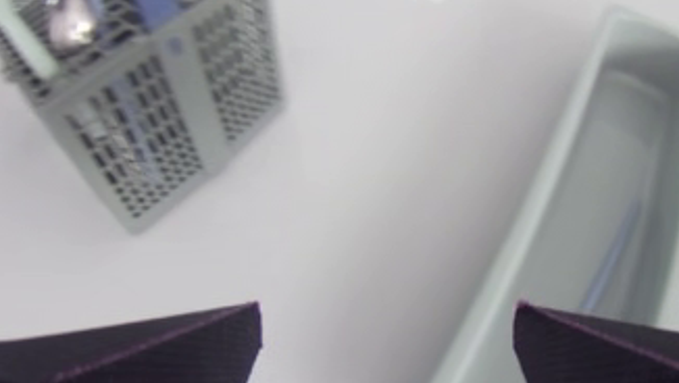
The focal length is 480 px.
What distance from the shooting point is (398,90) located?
1.108ft

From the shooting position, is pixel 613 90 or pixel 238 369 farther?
pixel 613 90

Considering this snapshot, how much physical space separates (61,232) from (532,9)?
437 mm

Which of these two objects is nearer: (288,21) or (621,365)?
(621,365)

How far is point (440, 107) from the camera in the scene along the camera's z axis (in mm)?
324

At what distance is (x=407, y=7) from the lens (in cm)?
40.5

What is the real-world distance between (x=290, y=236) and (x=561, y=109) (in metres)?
0.213

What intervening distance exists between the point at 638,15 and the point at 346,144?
0.799 ft

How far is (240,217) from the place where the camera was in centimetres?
28.3

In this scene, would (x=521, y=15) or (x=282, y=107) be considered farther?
(x=521, y=15)

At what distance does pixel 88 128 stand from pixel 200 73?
67 millimetres

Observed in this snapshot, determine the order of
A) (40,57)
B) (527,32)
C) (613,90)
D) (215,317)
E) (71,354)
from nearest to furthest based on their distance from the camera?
(71,354) → (215,317) → (40,57) → (613,90) → (527,32)

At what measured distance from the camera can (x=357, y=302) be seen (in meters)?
0.245

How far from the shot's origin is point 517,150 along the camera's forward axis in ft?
0.971

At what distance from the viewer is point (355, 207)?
0.920ft

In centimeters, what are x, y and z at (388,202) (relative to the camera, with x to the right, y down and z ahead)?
(2.9, 0.7, 28.0)

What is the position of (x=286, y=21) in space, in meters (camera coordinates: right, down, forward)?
(-0.050, -0.151, 0.403)

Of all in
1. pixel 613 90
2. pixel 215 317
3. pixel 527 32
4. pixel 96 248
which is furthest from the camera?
pixel 527 32

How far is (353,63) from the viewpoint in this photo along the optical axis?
0.359 m

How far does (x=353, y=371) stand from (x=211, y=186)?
149mm

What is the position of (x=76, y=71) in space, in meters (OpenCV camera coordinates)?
(-0.125, -0.055, 0.194)

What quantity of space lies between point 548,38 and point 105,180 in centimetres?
35.8

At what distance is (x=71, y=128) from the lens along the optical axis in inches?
7.99
